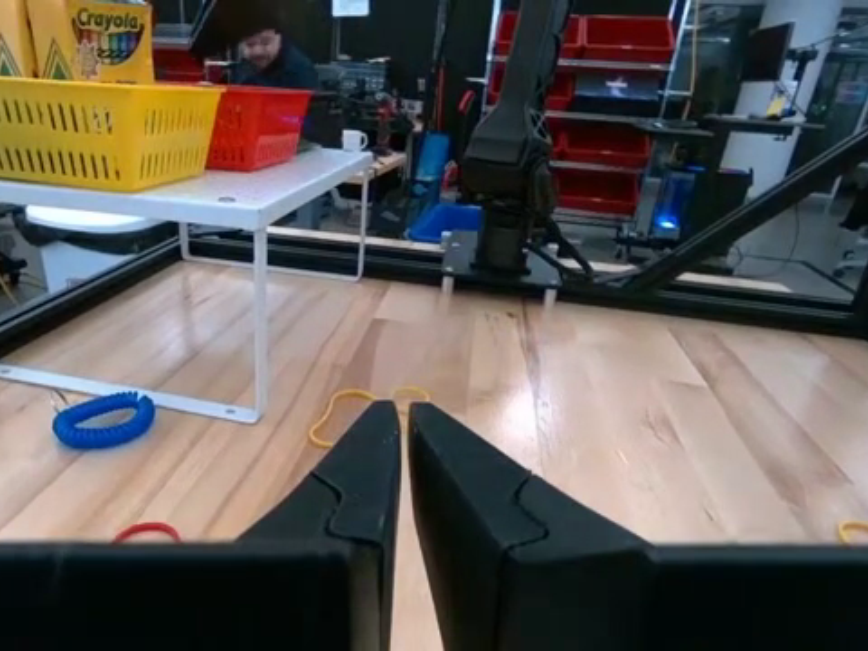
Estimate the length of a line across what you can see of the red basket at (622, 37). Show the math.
Real size ≈ 50.8 cm
Edge pixels: (584, 39), (673, 39)
Apparent size = 673 − 584 = 89 px
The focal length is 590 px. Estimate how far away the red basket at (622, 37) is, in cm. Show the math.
Distance from the camera = focal length × real size ÷ apparent size = 590 × 50.8 ÷ 89 = 336.8 cm
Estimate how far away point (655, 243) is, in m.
3.423
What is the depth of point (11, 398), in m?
0.382
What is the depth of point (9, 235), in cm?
268.9
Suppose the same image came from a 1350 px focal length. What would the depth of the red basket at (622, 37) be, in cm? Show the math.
Distance from the camera = focal length × real size ÷ apparent size = 1350 × 50.8 ÷ 89 = 770.6 cm
